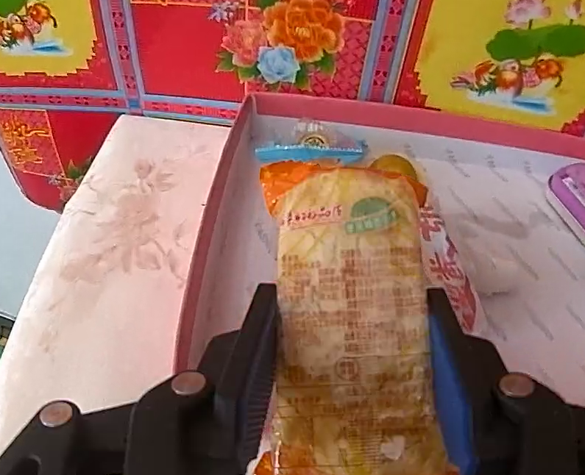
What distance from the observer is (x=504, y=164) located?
9.99 inches

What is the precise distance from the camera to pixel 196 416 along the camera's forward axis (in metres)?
0.08

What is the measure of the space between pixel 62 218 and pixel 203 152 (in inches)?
3.46

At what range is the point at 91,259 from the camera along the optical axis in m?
0.20

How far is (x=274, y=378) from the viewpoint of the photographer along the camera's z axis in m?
0.11

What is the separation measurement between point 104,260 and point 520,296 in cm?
20.2

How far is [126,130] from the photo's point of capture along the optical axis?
258mm

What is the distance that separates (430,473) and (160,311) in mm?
133

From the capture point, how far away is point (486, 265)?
213 mm

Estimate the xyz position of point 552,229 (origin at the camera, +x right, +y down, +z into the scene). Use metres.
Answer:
(0.148, -0.001, 0.228)

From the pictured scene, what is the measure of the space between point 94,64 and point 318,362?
0.23 m

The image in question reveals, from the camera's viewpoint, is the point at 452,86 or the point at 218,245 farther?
the point at 452,86

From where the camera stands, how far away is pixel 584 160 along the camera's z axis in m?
0.24

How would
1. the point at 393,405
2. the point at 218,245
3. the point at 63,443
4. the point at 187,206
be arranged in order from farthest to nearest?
the point at 187,206
the point at 218,245
the point at 393,405
the point at 63,443

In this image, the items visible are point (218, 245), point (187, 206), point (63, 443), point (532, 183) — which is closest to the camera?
point (63, 443)

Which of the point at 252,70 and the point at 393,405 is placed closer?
the point at 393,405

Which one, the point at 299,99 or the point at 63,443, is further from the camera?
the point at 299,99

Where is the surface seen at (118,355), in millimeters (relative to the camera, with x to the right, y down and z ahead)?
(-73, 51, 175)

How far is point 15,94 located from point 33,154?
0.183 ft

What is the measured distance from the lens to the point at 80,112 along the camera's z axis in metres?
0.27

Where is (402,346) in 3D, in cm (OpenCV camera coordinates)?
(2.6, 2.7, 10.5)

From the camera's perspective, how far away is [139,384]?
0.17 meters
